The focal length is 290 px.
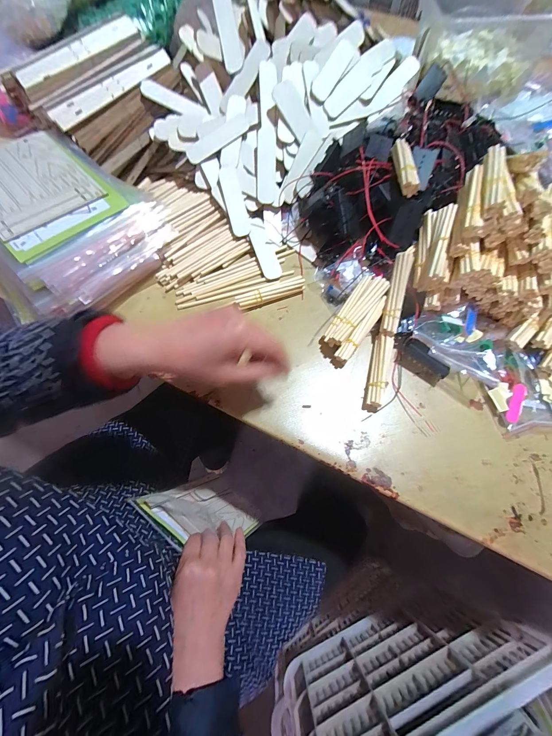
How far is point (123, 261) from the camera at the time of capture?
377 mm

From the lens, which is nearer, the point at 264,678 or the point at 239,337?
the point at 239,337

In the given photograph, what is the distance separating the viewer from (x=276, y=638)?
0.413 meters

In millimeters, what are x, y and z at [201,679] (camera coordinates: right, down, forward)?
(-73, 306, 287)

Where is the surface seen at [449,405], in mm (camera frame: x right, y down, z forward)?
(216, 47, 364)

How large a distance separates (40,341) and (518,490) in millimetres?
503

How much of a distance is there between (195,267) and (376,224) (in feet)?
0.849

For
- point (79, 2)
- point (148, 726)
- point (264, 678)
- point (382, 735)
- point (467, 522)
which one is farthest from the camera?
point (79, 2)

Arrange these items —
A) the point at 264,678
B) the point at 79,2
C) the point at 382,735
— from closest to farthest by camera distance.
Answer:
the point at 382,735 < the point at 264,678 < the point at 79,2

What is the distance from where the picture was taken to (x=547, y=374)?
0.363 m

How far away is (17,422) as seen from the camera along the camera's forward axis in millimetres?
292

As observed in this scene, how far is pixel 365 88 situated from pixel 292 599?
2.608 ft

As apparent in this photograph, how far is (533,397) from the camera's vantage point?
361mm

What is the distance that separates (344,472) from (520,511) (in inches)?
7.54

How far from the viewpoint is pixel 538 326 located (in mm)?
359

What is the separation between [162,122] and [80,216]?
0.223 metres

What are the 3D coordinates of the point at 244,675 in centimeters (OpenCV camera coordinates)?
(-4.0, 38.4, 36.4)

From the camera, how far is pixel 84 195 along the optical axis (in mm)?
366

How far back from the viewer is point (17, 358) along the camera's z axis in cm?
24.8

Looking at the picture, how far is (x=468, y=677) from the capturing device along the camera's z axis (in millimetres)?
377

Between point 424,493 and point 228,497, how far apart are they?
14.36 inches

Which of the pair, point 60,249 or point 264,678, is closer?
point 60,249

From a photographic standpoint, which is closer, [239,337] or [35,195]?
[239,337]
